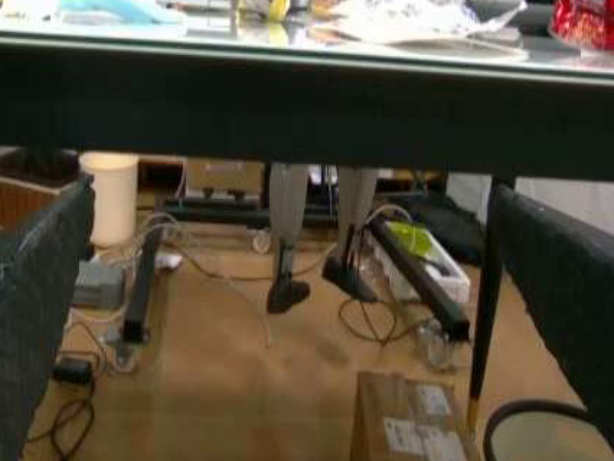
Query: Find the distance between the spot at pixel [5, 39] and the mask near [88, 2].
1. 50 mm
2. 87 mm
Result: 2.
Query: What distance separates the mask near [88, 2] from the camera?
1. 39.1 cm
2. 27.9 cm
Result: 2.
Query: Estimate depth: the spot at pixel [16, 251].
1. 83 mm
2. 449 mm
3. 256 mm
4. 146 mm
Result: 1.
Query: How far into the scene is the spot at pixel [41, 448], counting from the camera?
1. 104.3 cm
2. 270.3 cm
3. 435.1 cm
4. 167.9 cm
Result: 1.
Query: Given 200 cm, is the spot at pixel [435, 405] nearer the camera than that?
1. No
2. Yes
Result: 2.
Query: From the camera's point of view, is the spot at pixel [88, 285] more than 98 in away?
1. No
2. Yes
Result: 1.
